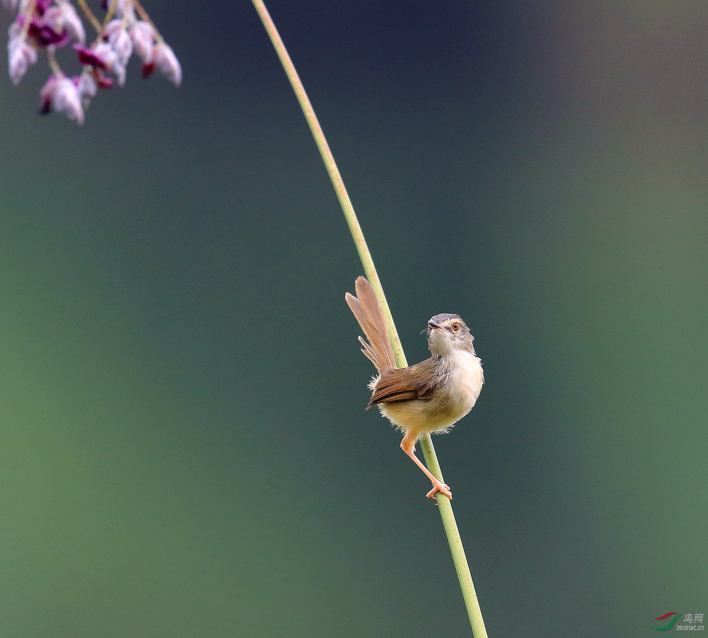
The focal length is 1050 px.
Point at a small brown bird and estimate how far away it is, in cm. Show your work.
Pixel: (421, 381)
Edge pixels: (362, 277), (451, 498)
Apparent size = √((451 − 362)² + (498 − 277)²) = 238 px
Actual size ≈ 10.5 cm
Distance = focal length × actual size / apparent size = 1050 × 10.5 / 238 = 46.3 cm
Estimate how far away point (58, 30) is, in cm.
28.5
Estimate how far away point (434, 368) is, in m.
0.468
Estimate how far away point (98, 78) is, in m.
0.290
